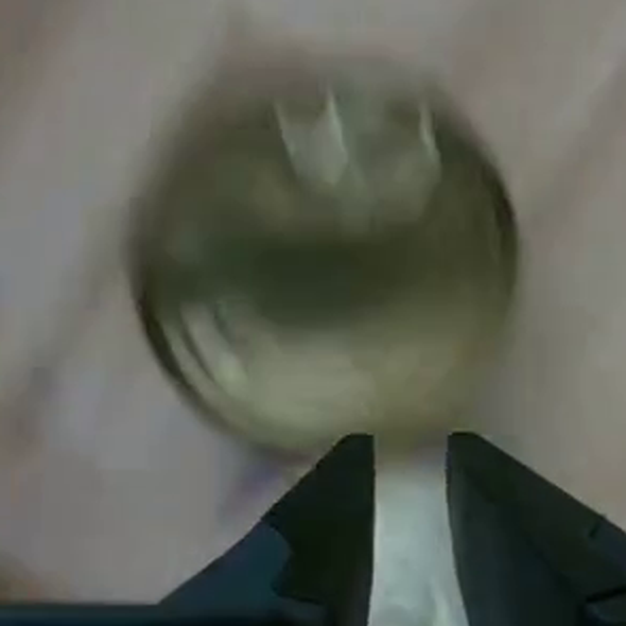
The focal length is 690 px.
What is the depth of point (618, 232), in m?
0.189
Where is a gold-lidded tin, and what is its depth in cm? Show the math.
Pixel: (323, 242)
Edges: (130, 261), (514, 261)
Apparent size = 514 − 130 = 384 px
True size ≈ 10.1 cm
Depth = focal length × true size ÷ apparent size = 690 × 10.1 ÷ 384 = 18.1 cm
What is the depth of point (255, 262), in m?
0.173
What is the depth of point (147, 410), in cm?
18.6
